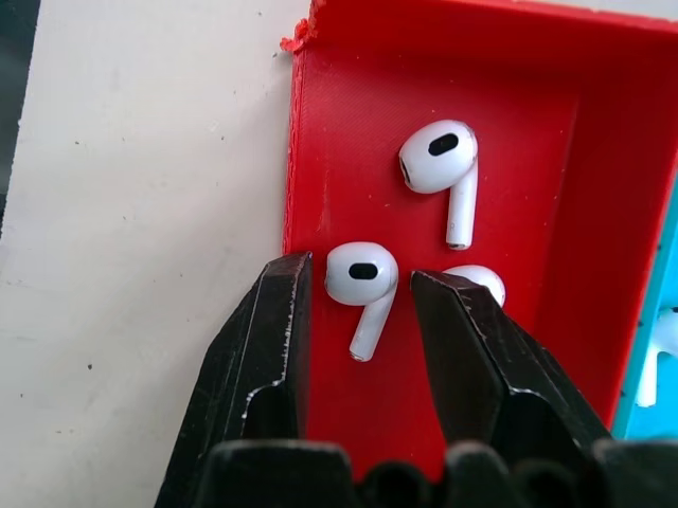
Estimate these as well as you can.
> Tell me how far it is between the spot at [81, 107] and the spot at [96, 174]. Report lengths in millimeters.
roughly 15 mm
> Distance, the spot at [204, 67] to the red tray at [530, 138] in millimeters?
roughly 79 mm
> Check: the spot at [411, 132] nearer than 170 mm to camera?
yes
> Report the depth value at the red tray at [530, 138]. Report lengths in millimeters.
roughly 102 mm
> What's the camera depth reading for the spot at [204, 67] in millimeters?
roughly 97 mm
> Compute the depth of the spot at [30, 233] in camera coordinates. Report lengths in millimeters.
roughly 101 mm
